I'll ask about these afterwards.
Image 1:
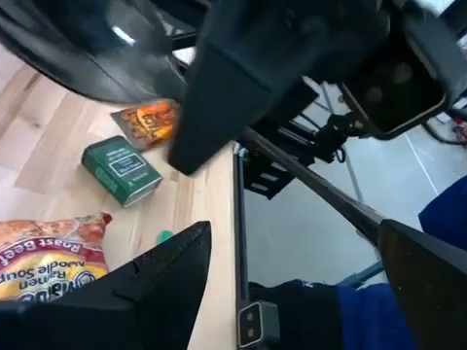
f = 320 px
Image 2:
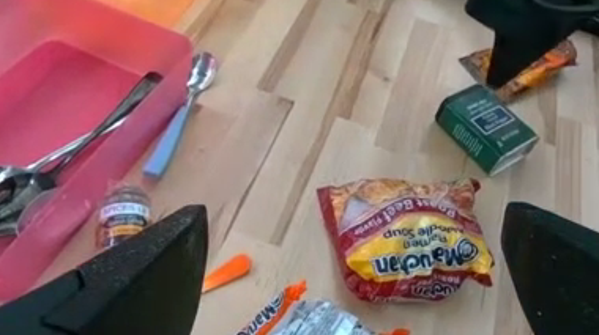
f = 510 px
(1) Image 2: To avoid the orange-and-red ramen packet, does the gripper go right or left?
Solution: Left.
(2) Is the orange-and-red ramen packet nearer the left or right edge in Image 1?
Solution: Left.
